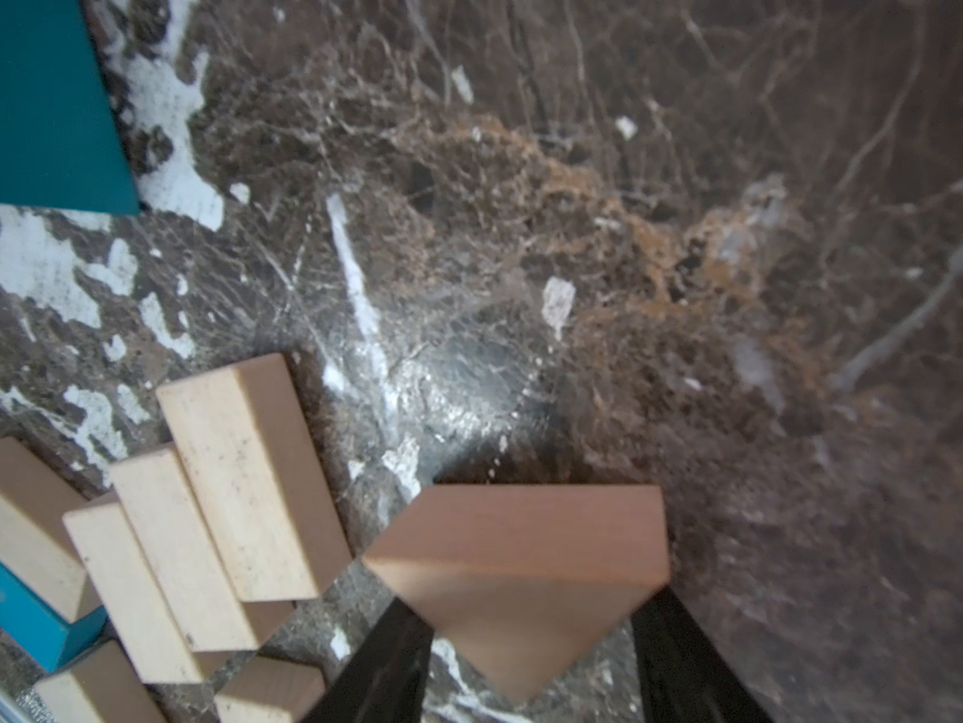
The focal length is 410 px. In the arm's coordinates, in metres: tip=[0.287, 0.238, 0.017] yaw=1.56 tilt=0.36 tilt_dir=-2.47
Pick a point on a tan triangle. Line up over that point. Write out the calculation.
Tan triangle: at (520, 558)
Spot straight below the gripper: (533, 594)
Offset right in the picture ≈ 0.002 m
Offset up in the picture ≈ 0.022 m
Picture right, in the arm's axes = (cos(yaw), sin(yaw)) = (cos(1.56), sin(1.56)) = (0.011, 1.000)
Picture up, in the arm's axes = (-sin(yaw), cos(yaw)) = (-1.000, 0.011)
Move = offset right × picture right + offset up × picture up = 0.002 × (0.011, 1.000) + 0.022 × (-1.000, 0.011) = (-0.022, 0.002) m
Goal = tip + move = (0.287, 0.238) + (-0.022, 0.002) = (0.265, 0.240) m
Distance to move = √((-0.022)² + 0.002²) = 0.022 m
Lined up before the move (within 0.02 m)? 0.022 ≥ 0.02, so no
